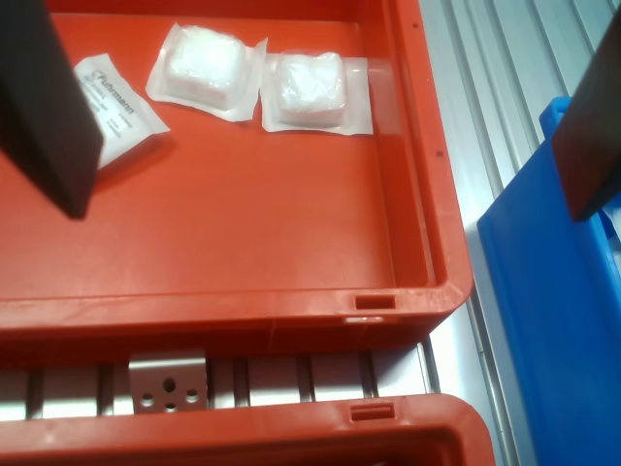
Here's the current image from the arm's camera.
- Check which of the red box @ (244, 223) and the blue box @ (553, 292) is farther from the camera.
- the red box
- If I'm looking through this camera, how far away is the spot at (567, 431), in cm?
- about 33.3 cm
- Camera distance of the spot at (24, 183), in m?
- about 0.399 m
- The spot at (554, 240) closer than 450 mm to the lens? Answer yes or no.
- yes
